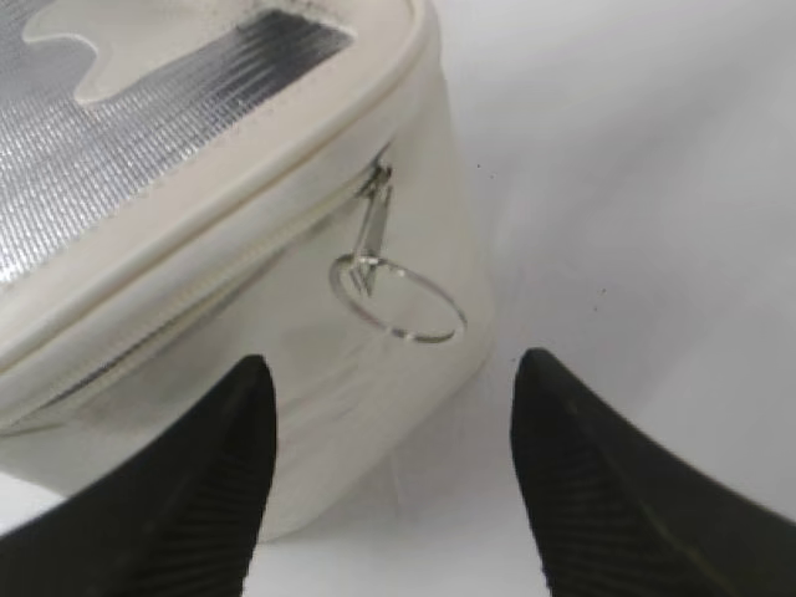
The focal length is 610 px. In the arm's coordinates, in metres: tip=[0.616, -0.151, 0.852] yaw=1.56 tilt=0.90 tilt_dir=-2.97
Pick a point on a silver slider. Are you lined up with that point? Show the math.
Silver slider: at (374, 205)
Spot straight below the gripper: (463, 482)
Error right in the picture ≈ -0.002 m
Error up in the picture ≈ 0.044 m
Picture right, in the arm's axes = (cos(yaw), sin(yaw)) = (cos(1.56), sin(1.56)) = (0.011, 1.000)
Picture up, in the arm's axes = (-sin(yaw), cos(yaw)) = (-1.000, 0.011)
Move = error right × picture right + error up × picture up = -0.002 × (0.011, 1.000) + 0.044 × (-1.000, 0.011) = (-0.044, -0.002) m
Goal = tip + move = (0.616, -0.151) + (-0.044, -0.002) = (0.572, -0.153) m
Distance to move = √((-0.044)² + (-0.002)²) = 0.044 m
Lined up (within 0.02 m)? 0.044 ≥ 0.02, so no
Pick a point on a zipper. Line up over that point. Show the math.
Zipper: at (238, 266)
Spot straight below the gripper: (463, 482)
Error right in the picture ≈ -0.024 m
Error up in the picture ≈ 0.022 m
Picture right, in the arm's axes = (cos(yaw), sin(yaw)) = (cos(1.56), sin(1.56)) = (0.011, 1.000)
Picture up, in the arm's axes = (-sin(yaw), cos(yaw)) = (-1.000, 0.011)
Move = error right × picture right + error up × picture up = -0.024 × (0.011, 1.000) + 0.022 × (-1.000, 0.011) = (-0.022, -0.024) m
Goal = tip + move = (0.616, -0.151) + (-0.022, -0.024) = (0.594, -0.175) m
Distance to move = √((-0.022)² + (-0.024)²) = 0.033 m
Lined up to begin with (within 0.02 m)? 0.033 ≥ 0.02, so no
